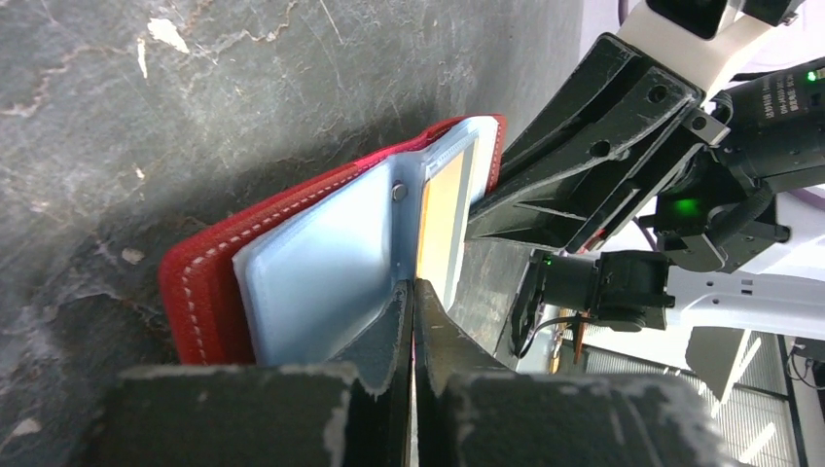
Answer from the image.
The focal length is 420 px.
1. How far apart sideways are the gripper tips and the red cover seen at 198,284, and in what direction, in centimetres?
left: 3.9 cm
